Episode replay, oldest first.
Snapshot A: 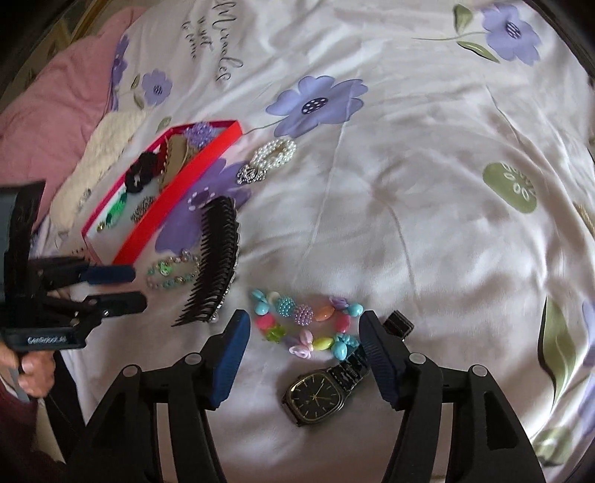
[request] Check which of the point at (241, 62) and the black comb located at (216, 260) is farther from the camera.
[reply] the point at (241, 62)
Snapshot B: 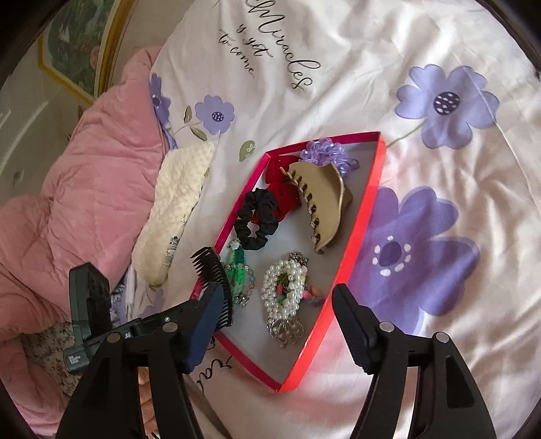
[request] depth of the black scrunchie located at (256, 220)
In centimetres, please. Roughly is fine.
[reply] 29 centimeters
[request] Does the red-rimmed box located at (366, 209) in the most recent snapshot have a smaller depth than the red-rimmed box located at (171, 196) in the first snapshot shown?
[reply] yep
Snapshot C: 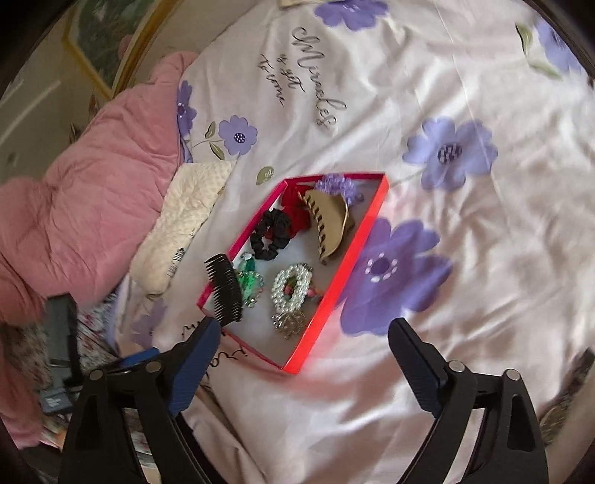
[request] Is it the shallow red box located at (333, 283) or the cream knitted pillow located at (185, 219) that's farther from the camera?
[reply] the cream knitted pillow
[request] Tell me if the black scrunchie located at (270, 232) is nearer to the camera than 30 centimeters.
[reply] nope
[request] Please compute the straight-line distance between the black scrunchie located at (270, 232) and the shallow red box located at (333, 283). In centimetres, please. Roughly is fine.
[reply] 16 centimeters
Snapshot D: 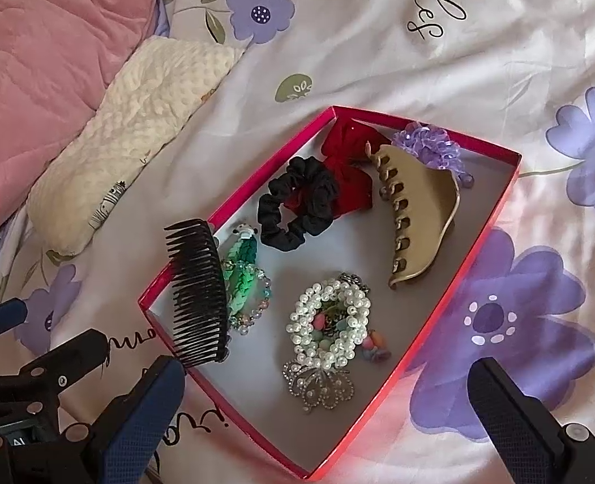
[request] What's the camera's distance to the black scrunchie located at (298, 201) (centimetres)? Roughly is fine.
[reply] 30 centimeters
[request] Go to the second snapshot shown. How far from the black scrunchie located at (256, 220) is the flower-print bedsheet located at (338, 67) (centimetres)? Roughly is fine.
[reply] 31 centimeters
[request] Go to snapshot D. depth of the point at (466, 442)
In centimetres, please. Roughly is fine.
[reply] 16 centimeters
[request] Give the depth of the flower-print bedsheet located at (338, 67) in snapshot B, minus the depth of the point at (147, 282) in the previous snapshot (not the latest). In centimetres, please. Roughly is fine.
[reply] -19 centimeters
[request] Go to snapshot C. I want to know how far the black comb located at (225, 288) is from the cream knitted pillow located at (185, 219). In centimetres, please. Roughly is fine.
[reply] 33 centimeters
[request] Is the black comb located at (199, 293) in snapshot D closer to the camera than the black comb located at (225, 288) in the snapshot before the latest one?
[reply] yep
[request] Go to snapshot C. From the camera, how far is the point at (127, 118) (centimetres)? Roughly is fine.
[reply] 49 centimeters
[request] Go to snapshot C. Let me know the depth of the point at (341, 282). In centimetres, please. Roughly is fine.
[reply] 25 centimeters
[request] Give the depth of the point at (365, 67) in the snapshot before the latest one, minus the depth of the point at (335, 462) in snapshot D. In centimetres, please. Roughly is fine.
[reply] 15 centimeters
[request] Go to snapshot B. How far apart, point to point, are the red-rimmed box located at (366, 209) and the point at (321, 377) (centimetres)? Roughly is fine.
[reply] 16 centimeters
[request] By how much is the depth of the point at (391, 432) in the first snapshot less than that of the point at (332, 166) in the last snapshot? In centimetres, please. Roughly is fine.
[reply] 23 centimeters
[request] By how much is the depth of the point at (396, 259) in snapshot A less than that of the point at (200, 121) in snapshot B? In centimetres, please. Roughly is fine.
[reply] 41 centimeters
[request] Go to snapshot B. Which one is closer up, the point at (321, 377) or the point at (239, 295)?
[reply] the point at (321, 377)
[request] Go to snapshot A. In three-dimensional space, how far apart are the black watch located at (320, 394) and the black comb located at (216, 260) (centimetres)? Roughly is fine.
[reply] 14 centimeters
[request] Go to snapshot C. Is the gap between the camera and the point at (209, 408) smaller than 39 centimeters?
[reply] yep
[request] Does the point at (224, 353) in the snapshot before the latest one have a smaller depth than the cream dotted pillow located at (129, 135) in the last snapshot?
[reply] yep
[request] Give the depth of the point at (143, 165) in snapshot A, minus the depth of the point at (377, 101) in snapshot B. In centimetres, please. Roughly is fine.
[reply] 7 centimeters
